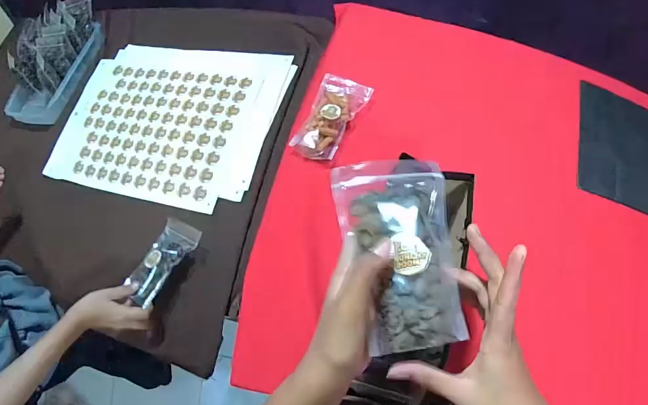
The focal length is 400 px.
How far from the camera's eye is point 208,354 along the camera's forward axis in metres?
0.65

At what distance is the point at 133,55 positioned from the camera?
2.994 feet

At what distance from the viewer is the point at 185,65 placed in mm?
882

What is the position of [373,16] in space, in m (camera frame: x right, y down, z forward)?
(0.094, -0.424, 0.838)

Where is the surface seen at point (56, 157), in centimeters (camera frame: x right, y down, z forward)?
(-65.2, -12.5, 80.4)

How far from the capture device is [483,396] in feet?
0.86

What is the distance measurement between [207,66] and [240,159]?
0.28 m

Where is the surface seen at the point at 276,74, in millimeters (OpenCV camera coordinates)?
(-111, -279, 843)

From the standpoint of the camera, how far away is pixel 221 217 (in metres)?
0.73

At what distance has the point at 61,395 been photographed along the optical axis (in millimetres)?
1380

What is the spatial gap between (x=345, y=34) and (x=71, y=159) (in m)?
0.68

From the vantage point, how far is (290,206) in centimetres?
66.6

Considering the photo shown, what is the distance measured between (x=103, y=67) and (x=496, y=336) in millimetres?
1058

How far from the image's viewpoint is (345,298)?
28.4 centimetres

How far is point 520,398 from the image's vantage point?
0.26 m
